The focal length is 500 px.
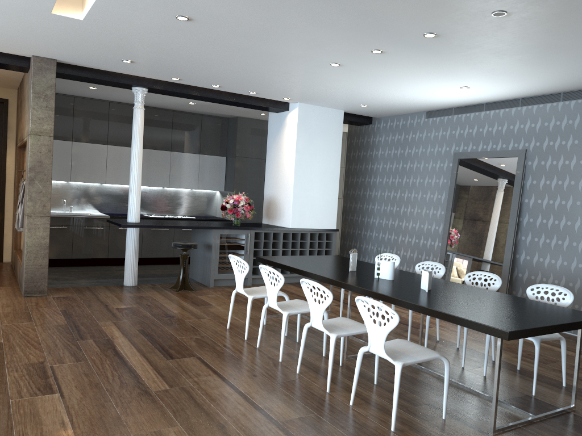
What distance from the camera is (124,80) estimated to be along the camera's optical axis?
7039 millimetres

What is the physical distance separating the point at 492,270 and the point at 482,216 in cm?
78

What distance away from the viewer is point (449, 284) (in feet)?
15.9

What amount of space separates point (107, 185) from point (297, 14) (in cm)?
662

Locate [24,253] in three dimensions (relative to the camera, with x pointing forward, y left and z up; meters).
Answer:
(6.31, 3.33, -0.44)

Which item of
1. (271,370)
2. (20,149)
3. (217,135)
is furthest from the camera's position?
(217,135)

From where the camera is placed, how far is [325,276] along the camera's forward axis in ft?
15.9

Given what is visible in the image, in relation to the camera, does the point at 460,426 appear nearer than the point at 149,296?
Yes

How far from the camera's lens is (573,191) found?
6187 millimetres

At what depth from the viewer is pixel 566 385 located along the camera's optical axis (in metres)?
4.36

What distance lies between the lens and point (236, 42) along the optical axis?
16.7 feet

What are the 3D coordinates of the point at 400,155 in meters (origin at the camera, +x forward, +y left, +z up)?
(8.74, -1.91, 1.09)

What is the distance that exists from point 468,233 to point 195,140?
5.59 metres

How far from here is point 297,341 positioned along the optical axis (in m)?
5.11

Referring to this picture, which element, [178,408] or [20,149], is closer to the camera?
[178,408]

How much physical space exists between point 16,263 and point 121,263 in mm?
1860

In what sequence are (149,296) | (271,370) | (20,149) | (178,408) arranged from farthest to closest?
(20,149), (149,296), (271,370), (178,408)

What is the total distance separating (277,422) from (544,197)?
4907 mm

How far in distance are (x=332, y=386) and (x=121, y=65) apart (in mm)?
4764

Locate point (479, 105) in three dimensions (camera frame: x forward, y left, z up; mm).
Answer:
(7390, -2771, 1646)

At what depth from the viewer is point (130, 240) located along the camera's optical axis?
7374 mm

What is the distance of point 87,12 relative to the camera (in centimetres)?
449

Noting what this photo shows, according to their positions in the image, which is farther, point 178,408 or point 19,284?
point 19,284
